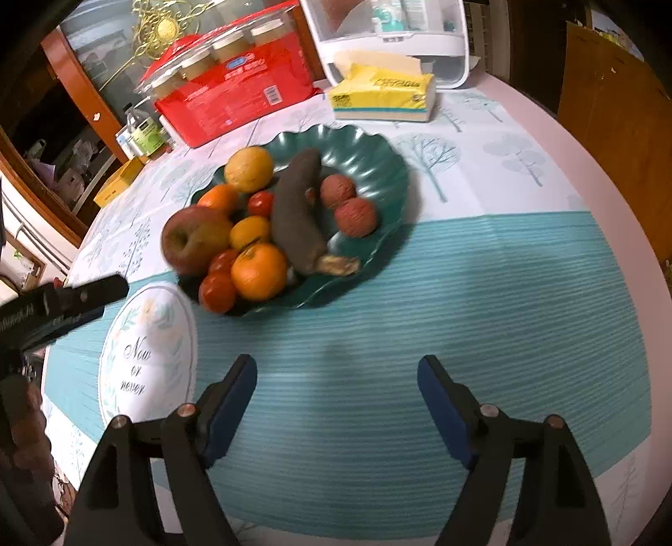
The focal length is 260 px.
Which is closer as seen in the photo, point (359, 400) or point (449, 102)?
point (359, 400)

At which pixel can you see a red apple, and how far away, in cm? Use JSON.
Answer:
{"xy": [193, 240], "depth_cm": 17.8}

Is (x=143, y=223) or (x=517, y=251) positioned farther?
(x=143, y=223)

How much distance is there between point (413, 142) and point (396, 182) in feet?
0.355

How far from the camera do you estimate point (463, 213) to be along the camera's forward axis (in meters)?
0.193

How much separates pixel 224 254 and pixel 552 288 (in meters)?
0.257

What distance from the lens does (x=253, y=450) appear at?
14.7 cm

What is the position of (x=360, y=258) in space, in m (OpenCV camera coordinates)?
(0.016, -0.020, 0.168)

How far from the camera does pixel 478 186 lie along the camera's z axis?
0.667ft

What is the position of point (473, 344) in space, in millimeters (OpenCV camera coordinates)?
(88, 36, 147)

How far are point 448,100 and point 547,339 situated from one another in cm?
37.1

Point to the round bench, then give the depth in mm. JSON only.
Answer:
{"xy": [504, 261], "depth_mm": 166}

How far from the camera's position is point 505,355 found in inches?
5.39

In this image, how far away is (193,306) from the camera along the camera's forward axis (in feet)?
0.719

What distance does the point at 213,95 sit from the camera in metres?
0.326

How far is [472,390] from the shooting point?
13.4 centimetres

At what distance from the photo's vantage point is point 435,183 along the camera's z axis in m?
0.216

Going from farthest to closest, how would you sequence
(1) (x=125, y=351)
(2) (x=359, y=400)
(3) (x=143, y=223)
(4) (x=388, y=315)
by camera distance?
(3) (x=143, y=223) > (1) (x=125, y=351) > (4) (x=388, y=315) > (2) (x=359, y=400)

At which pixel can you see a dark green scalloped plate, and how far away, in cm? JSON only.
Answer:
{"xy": [370, 156], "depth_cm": 22.8}

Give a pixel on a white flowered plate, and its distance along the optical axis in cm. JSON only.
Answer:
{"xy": [147, 357], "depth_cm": 20.7}

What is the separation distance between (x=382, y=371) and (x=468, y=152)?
247 millimetres
